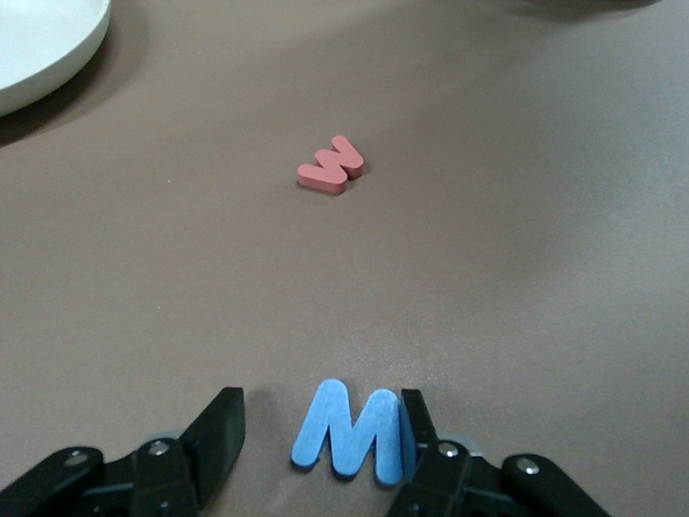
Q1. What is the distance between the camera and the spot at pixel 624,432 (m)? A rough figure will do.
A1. 0.16 m

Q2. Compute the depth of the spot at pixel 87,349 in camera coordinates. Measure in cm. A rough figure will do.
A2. 17 cm

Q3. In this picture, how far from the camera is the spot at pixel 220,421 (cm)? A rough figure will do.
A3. 13 cm

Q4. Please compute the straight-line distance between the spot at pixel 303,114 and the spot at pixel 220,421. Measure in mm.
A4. 180 mm

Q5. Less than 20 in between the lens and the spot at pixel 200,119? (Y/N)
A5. Y

